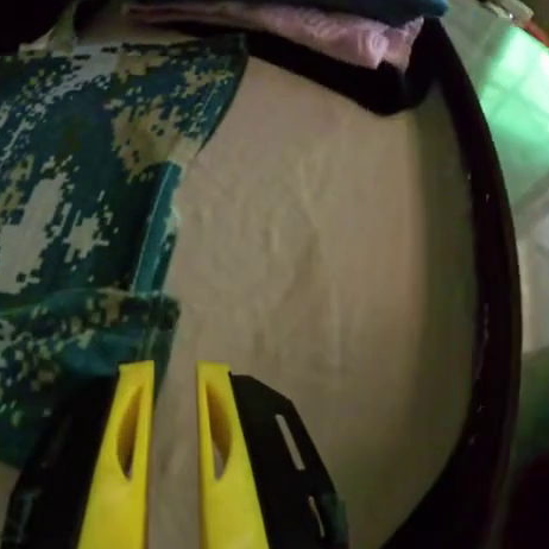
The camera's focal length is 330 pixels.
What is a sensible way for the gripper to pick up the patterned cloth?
Pinch an edge or fold gently
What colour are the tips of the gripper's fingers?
Yellow
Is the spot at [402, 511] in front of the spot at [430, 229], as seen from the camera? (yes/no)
yes
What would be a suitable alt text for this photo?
A robot gripper reaches toward a camouflage cloth lying on a pale surface with a dark curved rim.
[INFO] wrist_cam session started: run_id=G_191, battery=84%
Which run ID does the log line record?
G_191
